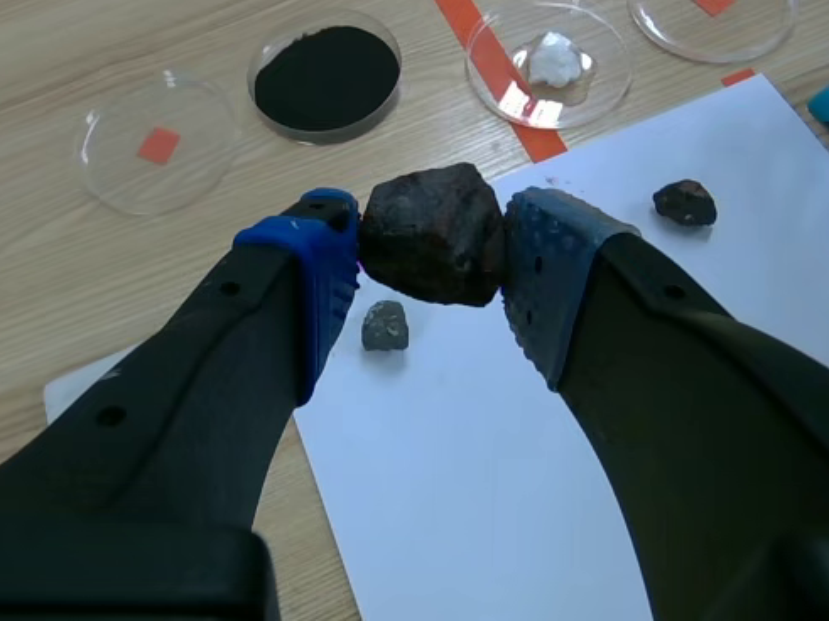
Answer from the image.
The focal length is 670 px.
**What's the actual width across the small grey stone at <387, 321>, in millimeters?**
around 19 millimeters

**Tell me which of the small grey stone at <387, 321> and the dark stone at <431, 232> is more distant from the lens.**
the small grey stone

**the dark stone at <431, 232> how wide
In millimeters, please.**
around 32 millimeters

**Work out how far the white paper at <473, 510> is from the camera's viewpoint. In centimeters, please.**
around 27.5 centimeters

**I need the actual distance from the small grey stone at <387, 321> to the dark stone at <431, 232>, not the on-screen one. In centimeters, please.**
around 16.2 centimeters

